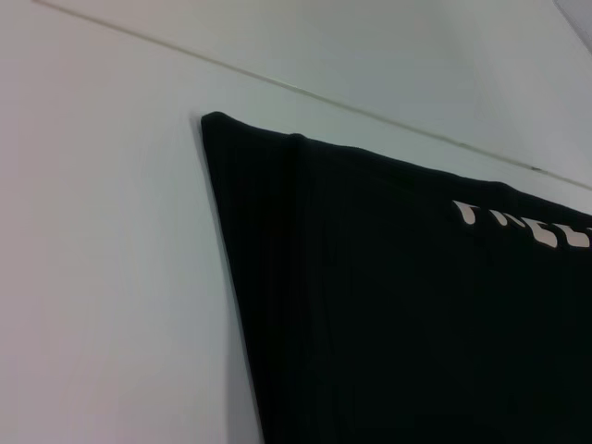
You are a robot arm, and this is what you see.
How far apart are the lettering seen at (544, 237) and the spot at (124, 191) in real space, point to point?
1. 19.3 centimeters 2. 31.9 centimeters 3. 7.1 centimeters 4. 11.7 centimeters
2
How far apart are the spot at (138, 153) and the spot at (375, 167) in real space, point to point?
1. 15.7 centimeters 2. 51.5 centimeters 3. 93.3 centimeters 4. 28.5 centimeters
1
How far apart are the spot at (413, 265) and the spot at (490, 76) in real space, point to point?
1. 196.6 centimeters 2. 38.5 centimeters 3. 114.2 centimeters 4. 66.3 centimeters
2
How far apart are the spot at (96, 151) and the spot at (150, 232) in real space, point to point?
1. 4.5 centimeters 2. 2.8 centimeters 3. 1.8 centimeters 4. 7.3 centimeters
1
Need depth of the lettering seen at (544, 237) from the camera.
1. 111.8 centimeters 2. 26.5 centimeters 3. 69.2 centimeters 4. 42.8 centimeters
4
does the spot at (413, 265) sit closer to the lens than the spot at (490, 76) does
1. Yes 2. No
1
